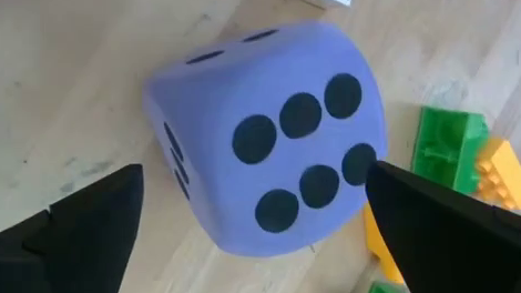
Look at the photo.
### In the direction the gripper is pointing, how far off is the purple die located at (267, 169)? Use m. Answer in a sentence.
Projected onto the approach axis, the distance from the fingertips to the purple die located at (267, 169) comes to 0.014m.

